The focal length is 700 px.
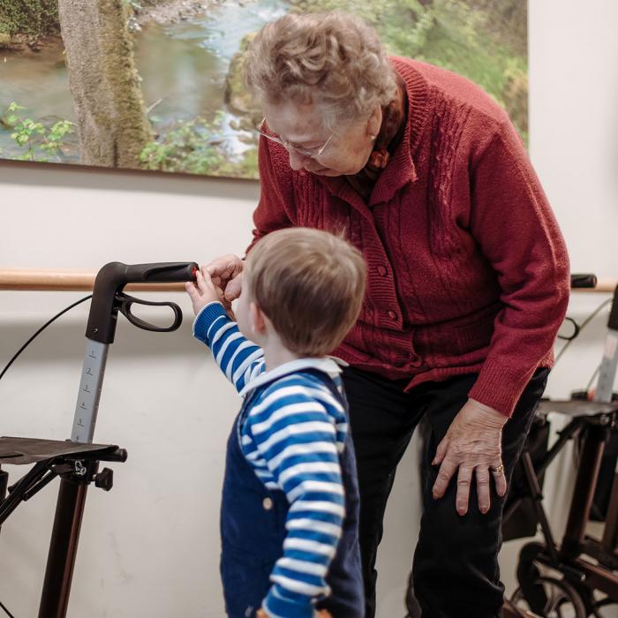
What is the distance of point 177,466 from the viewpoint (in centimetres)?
164

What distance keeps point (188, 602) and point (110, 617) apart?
0.19 m

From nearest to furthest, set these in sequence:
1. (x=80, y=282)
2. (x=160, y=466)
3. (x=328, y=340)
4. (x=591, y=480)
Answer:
(x=328, y=340) < (x=80, y=282) < (x=160, y=466) < (x=591, y=480)

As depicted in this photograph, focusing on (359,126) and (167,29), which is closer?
(359,126)

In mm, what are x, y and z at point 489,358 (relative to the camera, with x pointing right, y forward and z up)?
(280, 1082, -77)

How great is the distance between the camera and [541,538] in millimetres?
2273

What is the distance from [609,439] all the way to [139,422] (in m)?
1.44

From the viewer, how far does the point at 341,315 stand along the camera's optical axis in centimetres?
85

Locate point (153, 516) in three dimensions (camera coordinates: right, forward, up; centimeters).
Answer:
(-36, 162, -48)

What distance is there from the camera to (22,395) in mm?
1444

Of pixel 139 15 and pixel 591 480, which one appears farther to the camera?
pixel 591 480

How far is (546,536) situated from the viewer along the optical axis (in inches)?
73.7

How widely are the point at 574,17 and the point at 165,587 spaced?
1986 millimetres

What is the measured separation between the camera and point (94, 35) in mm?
1401

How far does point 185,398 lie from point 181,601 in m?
0.49

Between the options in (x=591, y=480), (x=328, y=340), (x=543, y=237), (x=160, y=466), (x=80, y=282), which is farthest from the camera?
(x=591, y=480)

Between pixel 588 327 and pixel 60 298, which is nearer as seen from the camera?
pixel 60 298

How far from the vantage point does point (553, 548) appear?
189 centimetres

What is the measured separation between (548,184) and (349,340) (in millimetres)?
1197

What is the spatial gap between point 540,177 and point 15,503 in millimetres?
1709

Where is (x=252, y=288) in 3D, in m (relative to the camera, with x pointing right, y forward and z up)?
(-0.07, 0.86, 0.03)

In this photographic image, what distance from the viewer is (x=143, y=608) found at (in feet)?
5.33

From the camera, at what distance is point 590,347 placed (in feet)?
7.49
